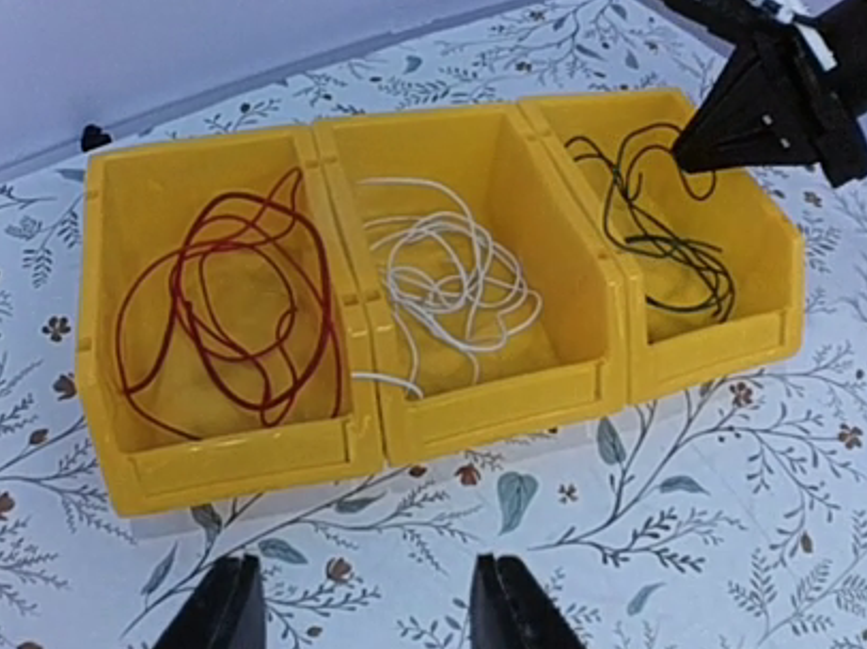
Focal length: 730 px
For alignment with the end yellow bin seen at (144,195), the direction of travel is left.
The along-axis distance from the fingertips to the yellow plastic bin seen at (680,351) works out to 21.2 cm.
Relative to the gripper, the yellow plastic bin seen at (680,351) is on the right.
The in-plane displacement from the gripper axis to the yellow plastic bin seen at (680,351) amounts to 15.4 cm right and 11.6 cm down.
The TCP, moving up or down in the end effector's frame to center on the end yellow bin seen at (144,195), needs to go 6.2 cm down.
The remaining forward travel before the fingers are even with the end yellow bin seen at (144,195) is 28.0 cm.
